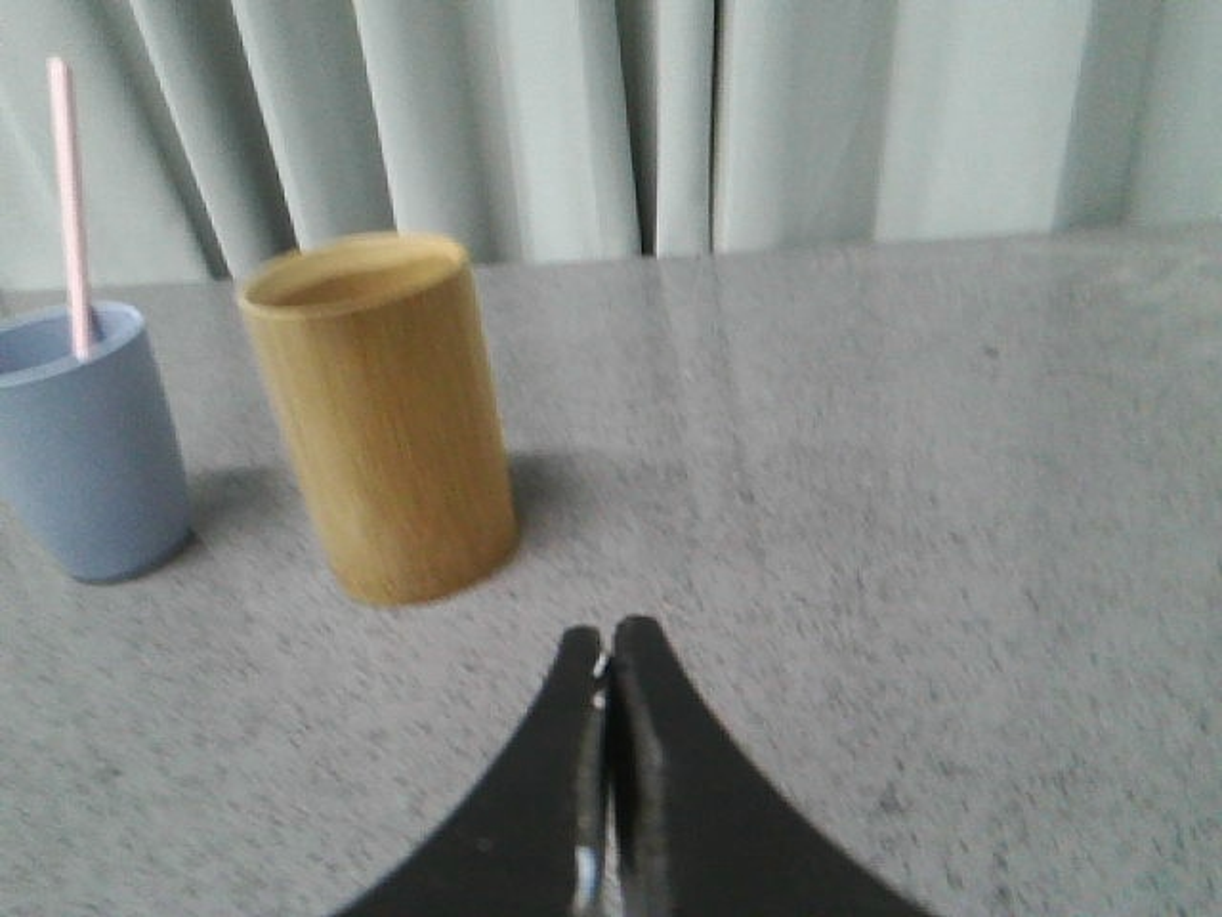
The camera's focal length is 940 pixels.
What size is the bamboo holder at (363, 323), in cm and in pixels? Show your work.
Actual span ≈ 14.3 cm
Opposite edges: (344, 240), (424, 598)
Span in pixels = √((424 − 344)² + (598 − 240)²) = 367 px
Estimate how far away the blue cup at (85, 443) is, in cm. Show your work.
Actual span ≈ 12.0 cm
Opposite edges: (63, 309), (108, 582)
Span in pixels = √((108 − 63)² + (582 − 309)²) = 277 px
Depth = focal length × actual span / span in pixels = 940 × 12.0 / 277 = 40.7 cm
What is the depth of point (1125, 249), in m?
0.605
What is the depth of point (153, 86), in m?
0.726
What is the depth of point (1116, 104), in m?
0.624
